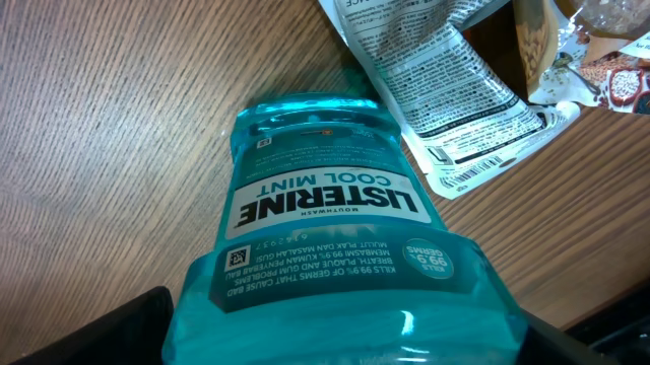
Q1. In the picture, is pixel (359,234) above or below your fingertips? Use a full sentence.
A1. Pixel (359,234) appears above the fingertips in the picture.

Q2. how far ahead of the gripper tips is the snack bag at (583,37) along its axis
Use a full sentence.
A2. The along-axis distance from the fingertips to the snack bag at (583,37) works out to 69 millimeters.

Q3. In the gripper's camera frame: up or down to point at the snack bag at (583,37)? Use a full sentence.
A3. For the fingers to point right at the snack bag at (583,37), the wrist-cam view says move up.

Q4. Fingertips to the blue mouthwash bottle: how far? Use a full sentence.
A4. The blue mouthwash bottle sits 36 millimeters from the gripper's fingertips.

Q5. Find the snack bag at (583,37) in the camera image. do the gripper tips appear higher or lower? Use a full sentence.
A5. The gripper tips are lower in the camera image.

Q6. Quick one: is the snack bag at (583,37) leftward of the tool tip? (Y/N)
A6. N

